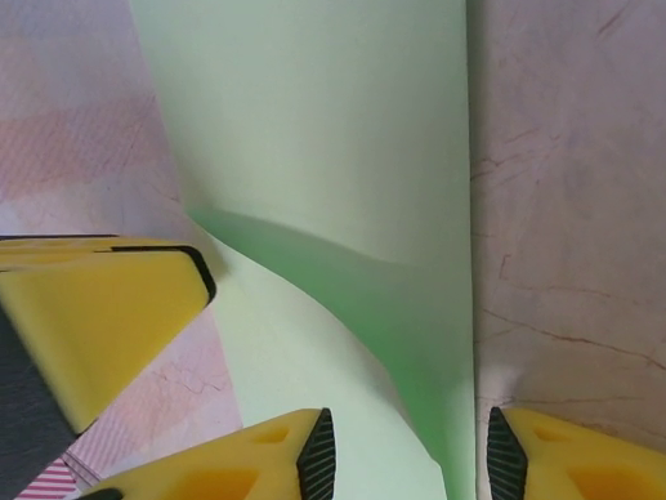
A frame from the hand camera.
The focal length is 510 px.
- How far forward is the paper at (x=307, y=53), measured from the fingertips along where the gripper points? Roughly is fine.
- Around 30 millimetres to go.
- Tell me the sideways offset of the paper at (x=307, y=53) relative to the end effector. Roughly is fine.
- Probably 19 millimetres left.
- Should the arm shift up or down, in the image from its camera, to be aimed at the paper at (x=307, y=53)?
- Should be up.
